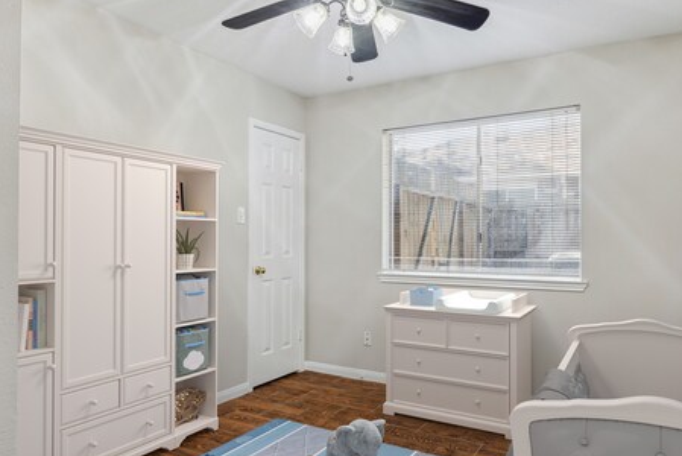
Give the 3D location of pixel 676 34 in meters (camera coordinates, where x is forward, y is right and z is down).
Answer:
(3.03, 2.05, -1.18)

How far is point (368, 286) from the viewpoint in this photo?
418cm

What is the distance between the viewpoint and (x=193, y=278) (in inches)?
123

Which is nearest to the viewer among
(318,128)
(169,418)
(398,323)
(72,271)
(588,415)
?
(588,415)

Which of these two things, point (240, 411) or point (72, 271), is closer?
point (72, 271)

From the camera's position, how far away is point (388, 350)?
11.3 ft

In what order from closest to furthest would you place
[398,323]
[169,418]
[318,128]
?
[169,418], [398,323], [318,128]

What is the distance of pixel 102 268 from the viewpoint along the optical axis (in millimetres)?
2525

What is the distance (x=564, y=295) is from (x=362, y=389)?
1.67m

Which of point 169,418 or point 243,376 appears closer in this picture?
point 169,418

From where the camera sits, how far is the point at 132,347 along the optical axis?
8.70 ft

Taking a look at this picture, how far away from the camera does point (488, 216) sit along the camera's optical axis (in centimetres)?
373

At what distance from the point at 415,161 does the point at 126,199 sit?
2275 millimetres

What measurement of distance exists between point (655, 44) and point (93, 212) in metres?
3.41

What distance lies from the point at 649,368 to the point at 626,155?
142 cm

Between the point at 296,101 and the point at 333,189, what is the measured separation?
2.79 feet

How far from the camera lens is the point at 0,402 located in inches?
28.5

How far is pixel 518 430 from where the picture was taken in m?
1.27

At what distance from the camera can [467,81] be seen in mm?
3763

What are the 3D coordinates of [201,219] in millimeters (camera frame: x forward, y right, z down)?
(3066, -850, -50)

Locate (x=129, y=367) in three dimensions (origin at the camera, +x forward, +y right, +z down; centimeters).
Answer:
(264, -111, 73)

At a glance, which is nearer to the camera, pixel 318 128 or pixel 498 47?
pixel 498 47

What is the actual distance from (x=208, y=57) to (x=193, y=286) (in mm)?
1654
